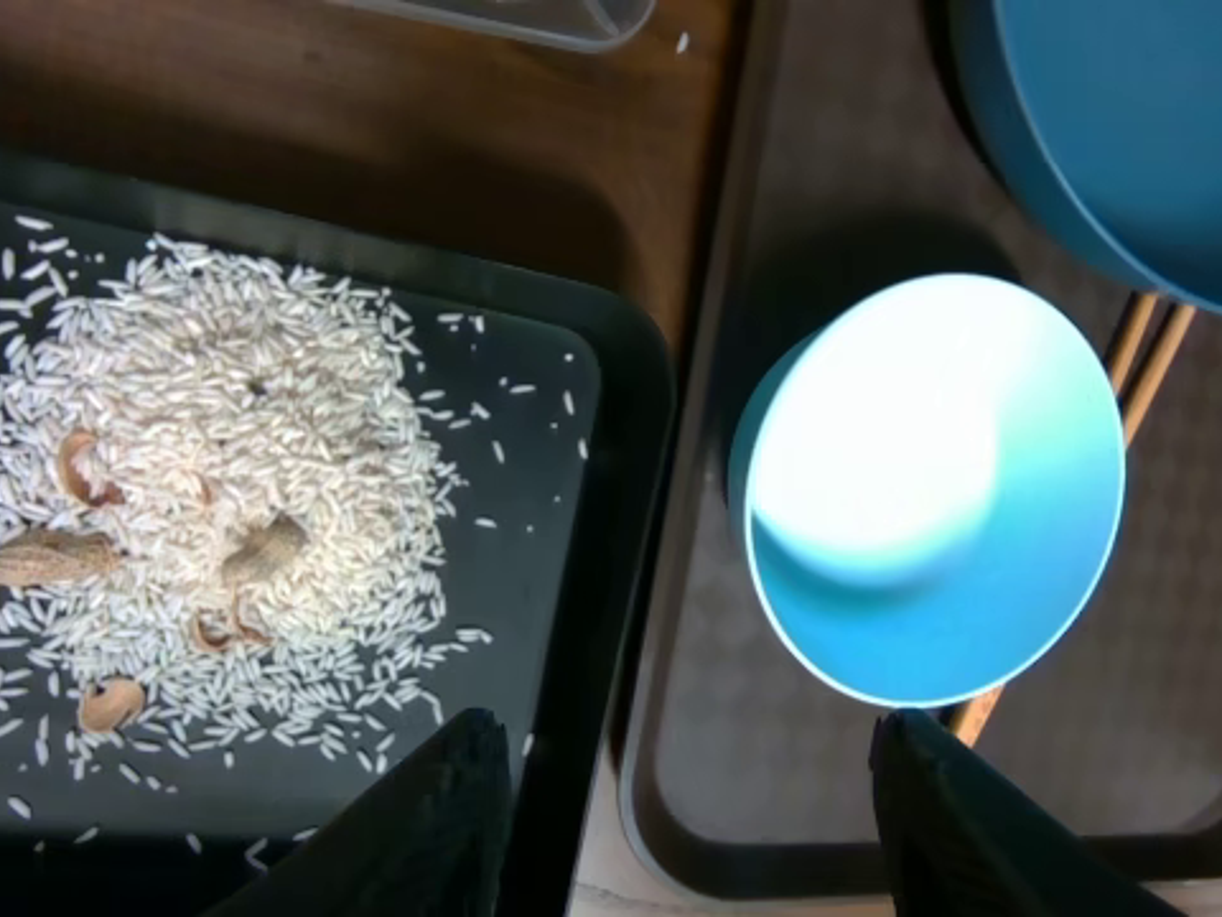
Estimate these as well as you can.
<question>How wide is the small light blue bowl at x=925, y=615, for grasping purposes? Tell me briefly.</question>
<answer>About 11.5 cm.</answer>
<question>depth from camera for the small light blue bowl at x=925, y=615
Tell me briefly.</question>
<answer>26.2 cm or so.</answer>
